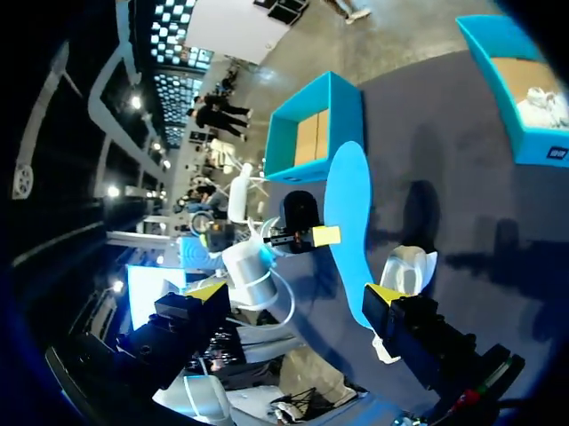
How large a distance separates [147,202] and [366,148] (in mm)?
6854

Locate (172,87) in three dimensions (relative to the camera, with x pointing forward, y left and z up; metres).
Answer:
(4.292, 4.460, 4.680)

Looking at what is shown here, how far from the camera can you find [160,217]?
16.463 feet

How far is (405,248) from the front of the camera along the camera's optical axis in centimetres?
28.8

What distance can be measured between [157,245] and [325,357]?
6054 millimetres

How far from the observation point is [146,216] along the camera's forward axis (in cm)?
475.6

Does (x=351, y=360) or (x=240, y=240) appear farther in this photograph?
(x=240, y=240)

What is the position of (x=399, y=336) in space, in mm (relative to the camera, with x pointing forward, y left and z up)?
(62, -45, -53)

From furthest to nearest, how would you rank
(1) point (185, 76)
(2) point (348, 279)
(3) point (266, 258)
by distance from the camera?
(1) point (185, 76), (3) point (266, 258), (2) point (348, 279)

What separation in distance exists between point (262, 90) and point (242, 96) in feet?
6.191

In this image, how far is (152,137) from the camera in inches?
190.00

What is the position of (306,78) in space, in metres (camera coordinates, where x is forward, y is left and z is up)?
(2.167, -0.133, 2.039)

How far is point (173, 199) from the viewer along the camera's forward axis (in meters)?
5.376

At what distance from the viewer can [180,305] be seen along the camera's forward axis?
0.206 feet

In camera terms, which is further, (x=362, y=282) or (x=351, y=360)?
(x=351, y=360)

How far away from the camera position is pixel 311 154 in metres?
0.688

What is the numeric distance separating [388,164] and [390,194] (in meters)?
0.080

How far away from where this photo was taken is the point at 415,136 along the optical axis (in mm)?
353

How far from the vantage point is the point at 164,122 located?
4943 mm

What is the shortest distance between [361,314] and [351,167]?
19.7 centimetres

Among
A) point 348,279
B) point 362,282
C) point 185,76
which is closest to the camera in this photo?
point 362,282

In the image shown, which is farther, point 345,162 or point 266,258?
point 266,258

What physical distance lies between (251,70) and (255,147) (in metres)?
3.782
